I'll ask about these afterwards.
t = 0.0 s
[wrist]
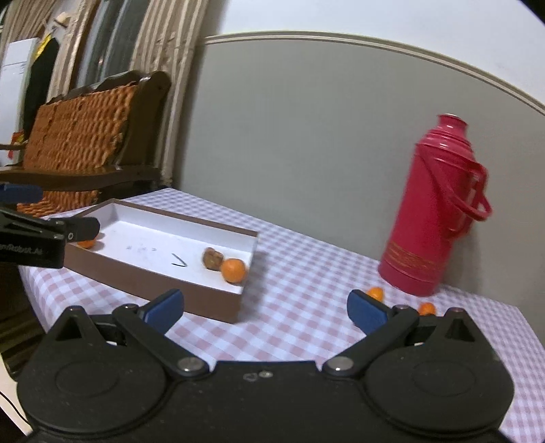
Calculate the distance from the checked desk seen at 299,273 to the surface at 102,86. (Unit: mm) 1120
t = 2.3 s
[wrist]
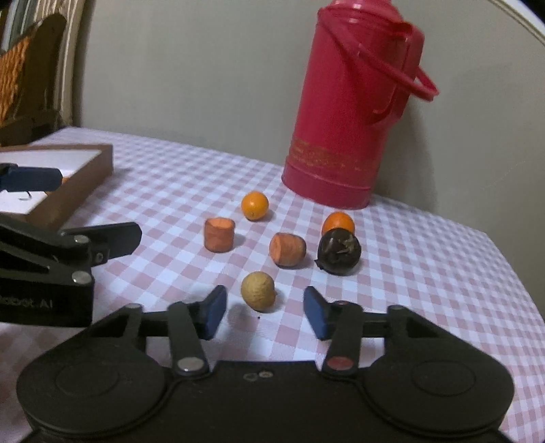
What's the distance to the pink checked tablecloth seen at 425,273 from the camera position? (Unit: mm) 260
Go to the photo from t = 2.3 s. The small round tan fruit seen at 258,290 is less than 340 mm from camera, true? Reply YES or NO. YES
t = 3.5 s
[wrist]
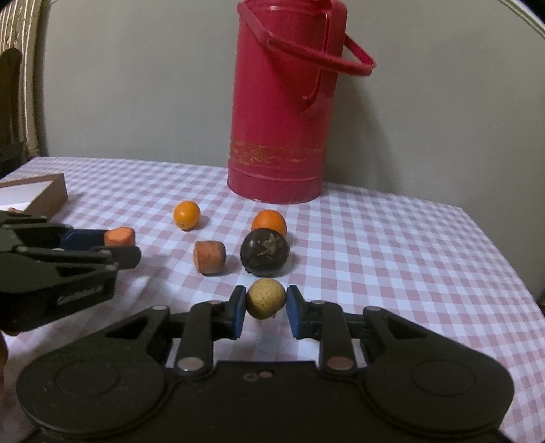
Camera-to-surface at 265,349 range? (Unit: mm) 164
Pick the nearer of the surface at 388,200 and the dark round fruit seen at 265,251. dark round fruit seen at 265,251
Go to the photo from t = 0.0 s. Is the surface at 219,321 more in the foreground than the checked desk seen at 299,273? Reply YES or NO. YES
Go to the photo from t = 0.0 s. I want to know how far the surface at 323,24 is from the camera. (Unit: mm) 538
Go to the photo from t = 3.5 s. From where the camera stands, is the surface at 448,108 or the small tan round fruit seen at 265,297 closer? small tan round fruit seen at 265,297
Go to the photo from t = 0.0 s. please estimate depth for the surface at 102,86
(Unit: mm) 805
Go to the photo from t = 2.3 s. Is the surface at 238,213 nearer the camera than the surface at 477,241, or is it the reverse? surface at 238,213
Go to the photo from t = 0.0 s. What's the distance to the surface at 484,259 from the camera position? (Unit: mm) 471
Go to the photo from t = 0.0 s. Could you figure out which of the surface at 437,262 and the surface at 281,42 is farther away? surface at 281,42
